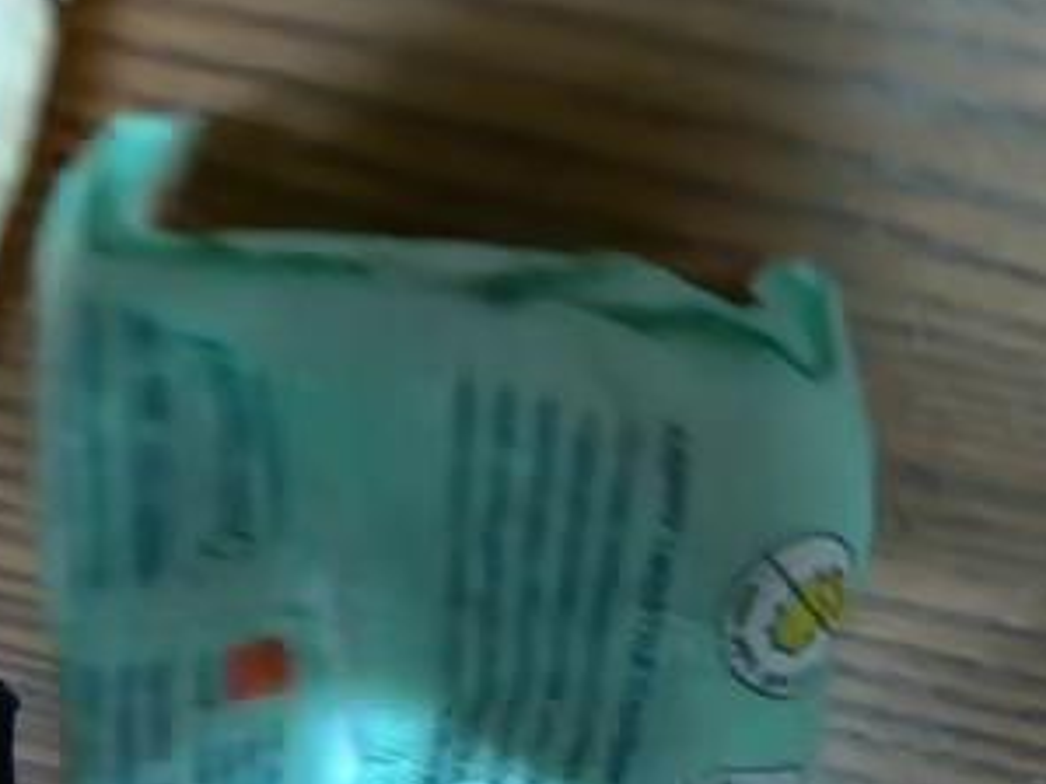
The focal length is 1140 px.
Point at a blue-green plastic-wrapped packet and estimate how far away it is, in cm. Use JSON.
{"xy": [460, 481], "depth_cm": 8.3}
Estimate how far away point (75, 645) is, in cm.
8.7
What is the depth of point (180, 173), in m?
0.114
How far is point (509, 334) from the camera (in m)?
0.081
